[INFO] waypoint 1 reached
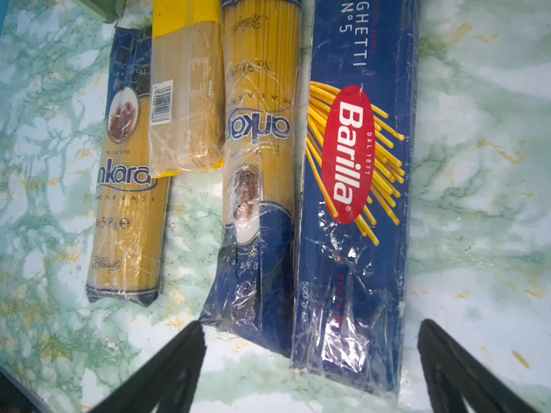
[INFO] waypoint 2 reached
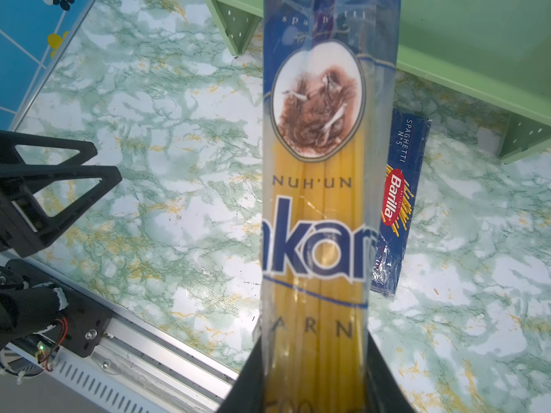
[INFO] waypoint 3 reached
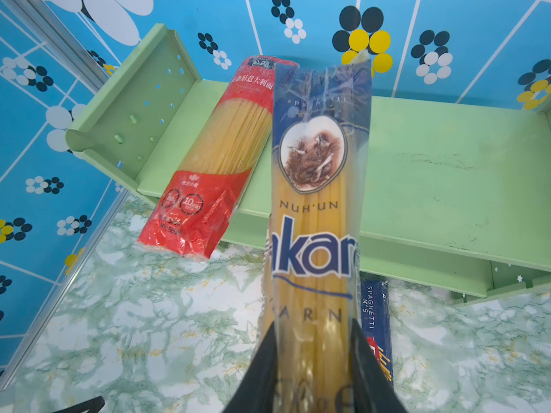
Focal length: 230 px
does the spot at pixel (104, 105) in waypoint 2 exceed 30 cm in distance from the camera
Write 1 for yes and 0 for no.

1

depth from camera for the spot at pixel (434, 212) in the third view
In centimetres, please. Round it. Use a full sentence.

The distance between the camera and the spot at pixel (434, 212) in the third view comes out to 22 cm.

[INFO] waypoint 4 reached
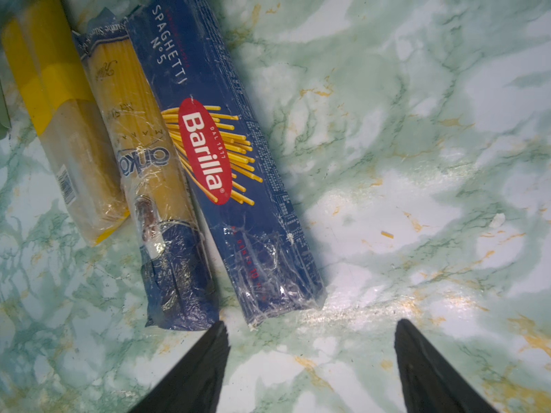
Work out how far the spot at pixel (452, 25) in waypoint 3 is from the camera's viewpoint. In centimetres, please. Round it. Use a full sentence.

The spot at pixel (452, 25) in waypoint 3 is at a depth of 29 cm.

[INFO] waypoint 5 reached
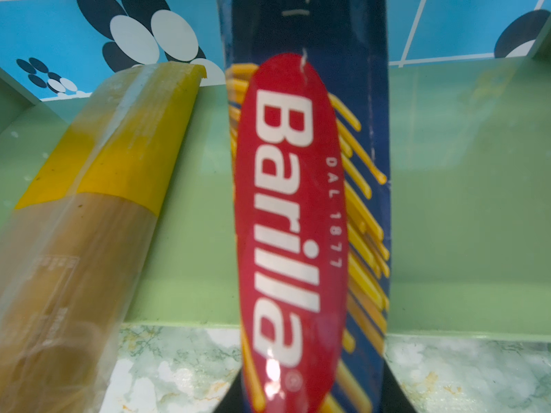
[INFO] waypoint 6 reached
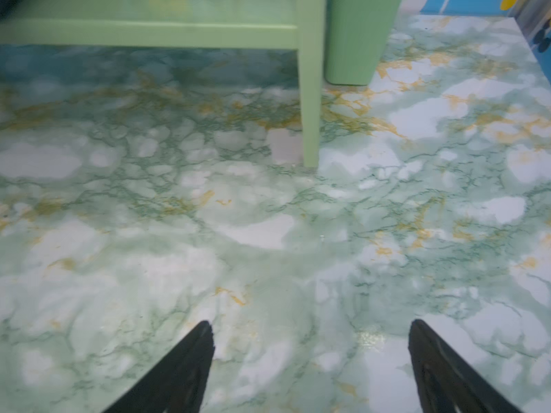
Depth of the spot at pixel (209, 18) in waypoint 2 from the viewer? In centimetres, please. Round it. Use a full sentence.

The distance from the camera to the spot at pixel (209, 18) in waypoint 2 is 46 cm.

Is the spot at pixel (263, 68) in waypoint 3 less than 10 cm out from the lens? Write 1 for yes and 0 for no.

0

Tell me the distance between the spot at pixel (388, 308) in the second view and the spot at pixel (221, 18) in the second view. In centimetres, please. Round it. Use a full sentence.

distance from the spot at pixel (388, 308) in the second view to the spot at pixel (221, 18) in the second view is roughly 49 cm

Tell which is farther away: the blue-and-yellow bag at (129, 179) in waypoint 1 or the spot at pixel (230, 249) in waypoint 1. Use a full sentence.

Between the blue-and-yellow bag at (129, 179) in waypoint 1 and the spot at pixel (230, 249) in waypoint 1, the more distant from the lens is the blue-and-yellow bag at (129, 179) in waypoint 1.

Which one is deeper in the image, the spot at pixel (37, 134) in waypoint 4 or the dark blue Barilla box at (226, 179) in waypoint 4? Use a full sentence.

As for the dark blue Barilla box at (226, 179) in waypoint 4 and the spot at pixel (37, 134) in waypoint 4, the farther away is the spot at pixel (37, 134) in waypoint 4.

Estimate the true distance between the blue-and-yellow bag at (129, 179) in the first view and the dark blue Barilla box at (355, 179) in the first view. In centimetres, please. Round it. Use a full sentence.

From the blue-and-yellow bag at (129, 179) in the first view to the dark blue Barilla box at (355, 179) in the first view it is 22 cm.

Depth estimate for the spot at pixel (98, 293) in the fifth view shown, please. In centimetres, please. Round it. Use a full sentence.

From the lens, the spot at pixel (98, 293) in the fifth view shown is about 12 cm away.

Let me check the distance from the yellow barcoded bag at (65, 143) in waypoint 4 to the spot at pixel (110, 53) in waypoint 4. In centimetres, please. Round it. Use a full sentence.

The distance separating the yellow barcoded bag at (65, 143) in waypoint 4 and the spot at pixel (110, 53) in waypoint 4 is roughly 10 cm.

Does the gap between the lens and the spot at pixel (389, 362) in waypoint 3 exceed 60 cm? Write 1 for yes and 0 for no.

0

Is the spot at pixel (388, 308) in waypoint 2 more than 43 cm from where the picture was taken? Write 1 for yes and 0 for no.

0

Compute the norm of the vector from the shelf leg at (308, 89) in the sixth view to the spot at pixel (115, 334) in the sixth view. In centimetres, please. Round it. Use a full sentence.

The segment joining the shelf leg at (308, 89) in the sixth view and the spot at pixel (115, 334) in the sixth view has a length of 21 cm.

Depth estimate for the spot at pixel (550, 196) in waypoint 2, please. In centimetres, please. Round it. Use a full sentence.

In camera coordinates, the spot at pixel (550, 196) in waypoint 2 has a depth of 31 cm.

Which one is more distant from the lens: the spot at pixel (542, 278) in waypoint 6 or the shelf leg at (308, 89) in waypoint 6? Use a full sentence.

Of the spot at pixel (542, 278) in waypoint 6 and the shelf leg at (308, 89) in waypoint 6, the more remote from the camera is the spot at pixel (542, 278) in waypoint 6.

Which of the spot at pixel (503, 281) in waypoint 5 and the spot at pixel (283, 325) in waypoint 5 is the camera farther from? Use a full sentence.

In terms of distance to the camera, between the spot at pixel (503, 281) in waypoint 5 and the spot at pixel (283, 325) in waypoint 5 the larger belongs to the spot at pixel (503, 281) in waypoint 5.

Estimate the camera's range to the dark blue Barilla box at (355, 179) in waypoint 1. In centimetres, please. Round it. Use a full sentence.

Measured from the camera, the dark blue Barilla box at (355, 179) in waypoint 1 is 14 cm away.

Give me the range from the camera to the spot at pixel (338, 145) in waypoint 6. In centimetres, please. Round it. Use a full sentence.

Looking through the camera, the spot at pixel (338, 145) in waypoint 6 is about 22 cm away.

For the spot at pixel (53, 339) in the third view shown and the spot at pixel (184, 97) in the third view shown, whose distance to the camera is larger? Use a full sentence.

Between the spot at pixel (53, 339) in the third view shown and the spot at pixel (184, 97) in the third view shown, the one lying at greater depth is the spot at pixel (53, 339) in the third view shown.

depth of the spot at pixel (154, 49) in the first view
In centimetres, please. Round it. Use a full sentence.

The distance between the camera and the spot at pixel (154, 49) in the first view comes out to 24 cm.

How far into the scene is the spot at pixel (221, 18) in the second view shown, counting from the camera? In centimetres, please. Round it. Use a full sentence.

The distance from the camera to the spot at pixel (221, 18) in the second view shown is 36 cm.

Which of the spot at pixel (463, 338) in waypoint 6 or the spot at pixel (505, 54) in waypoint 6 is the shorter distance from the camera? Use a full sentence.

Looking at the spot at pixel (463, 338) in waypoint 6 and the spot at pixel (505, 54) in waypoint 6, what sits nearer the lens is the spot at pixel (463, 338) in waypoint 6.

